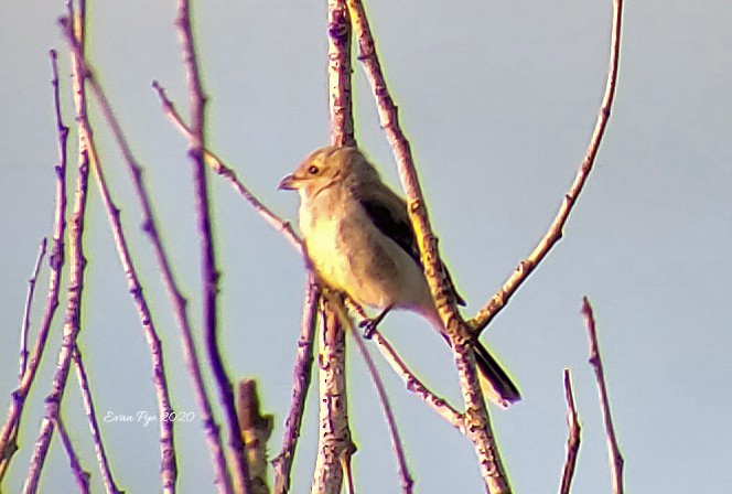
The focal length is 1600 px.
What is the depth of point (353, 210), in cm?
122.1
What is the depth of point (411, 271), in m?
1.228
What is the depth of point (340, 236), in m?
1.205
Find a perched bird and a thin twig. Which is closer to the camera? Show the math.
Perched bird: pixel (372, 245), depth ≈ 120.8 cm
Thin twig: pixel (229, 173), depth ≈ 91.6 cm
Comparison: 91.6 < 120.8
Answer: thin twig
